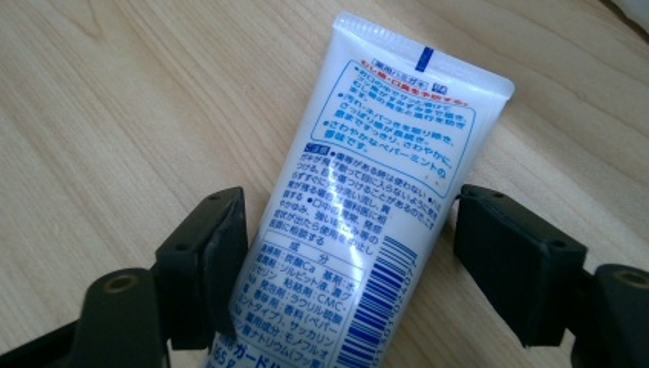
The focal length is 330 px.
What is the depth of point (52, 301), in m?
0.107
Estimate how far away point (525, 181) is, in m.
0.108
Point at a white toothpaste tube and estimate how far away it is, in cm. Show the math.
Position in the image: (404, 108)
Endpoints: (275, 188), (431, 252)
Span in pixels = √((431 - 275)² + (252 - 188)²) = 169 px
Real span ≈ 4.6 cm
Distance = focal length · real span / span in pixels = 330 · 4.6 / 169 = 9.0 cm
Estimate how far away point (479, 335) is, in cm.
10.1
